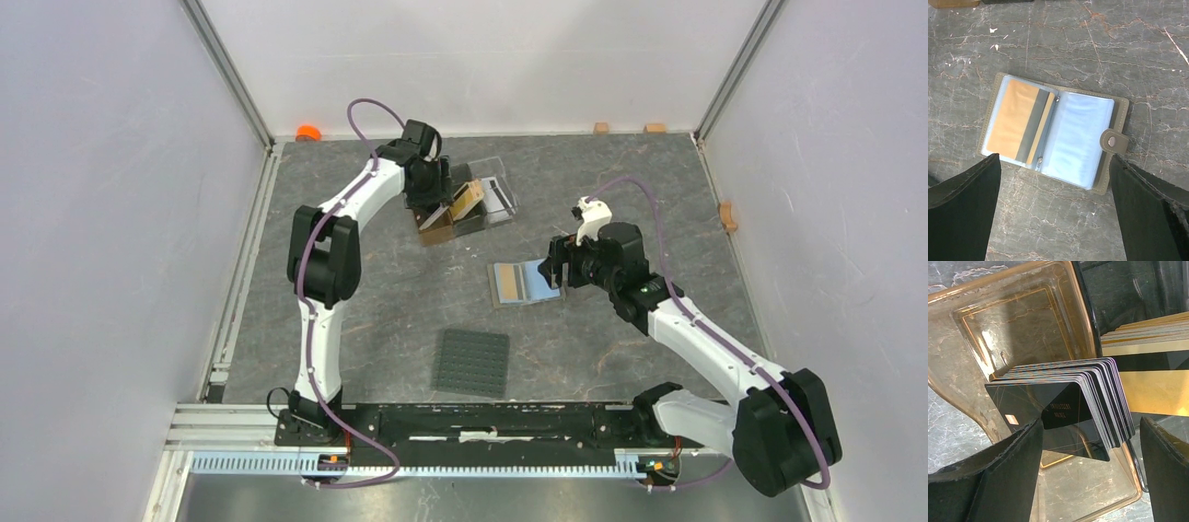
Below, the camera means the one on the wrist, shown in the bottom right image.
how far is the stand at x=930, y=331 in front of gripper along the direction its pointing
About 4.9 cm.

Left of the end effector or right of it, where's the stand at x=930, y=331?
Left.

